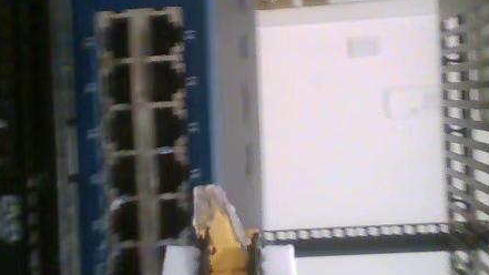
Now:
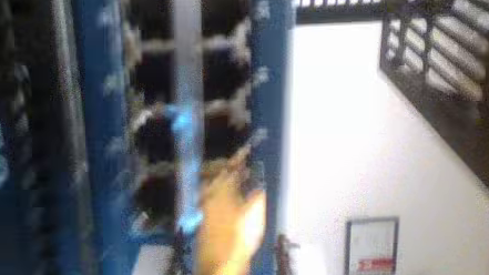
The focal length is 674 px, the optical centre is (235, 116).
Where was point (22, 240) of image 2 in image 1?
out of view
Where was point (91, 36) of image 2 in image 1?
[83, 145]
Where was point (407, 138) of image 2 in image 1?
out of view
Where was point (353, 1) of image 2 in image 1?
[447, 226]
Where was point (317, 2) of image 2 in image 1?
[411, 227]
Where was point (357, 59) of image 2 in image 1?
out of view
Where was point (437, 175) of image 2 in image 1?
out of view
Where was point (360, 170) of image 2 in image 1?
out of view
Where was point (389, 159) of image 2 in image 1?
out of view
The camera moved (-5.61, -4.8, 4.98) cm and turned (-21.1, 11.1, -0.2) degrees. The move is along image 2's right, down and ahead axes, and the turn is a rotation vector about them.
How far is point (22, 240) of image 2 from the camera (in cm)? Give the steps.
Same point in image 1: out of view, so can't triangulate
Depth by eye ≈ 13.8 cm
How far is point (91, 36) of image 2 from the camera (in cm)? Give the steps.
Same point in image 1: (83, 145)
Lens distortion: small
Without the rotation = (83, 145) rotated by (21.1, -11.1, 0.2) degrees = (-77, -120)
Shift in x = -77 - 91 = -168 px
Pixels from centre = -77 - 235 = -312 px
Depth = (focal length * move right - pixels from centre * move ahead) / shift = (674 * (-5.61) - (-312) * 4.98) / (-168) = (-3781.14 - (-1553.76)) / (-168) = -2227.38 / (-168) = 13.3 cm
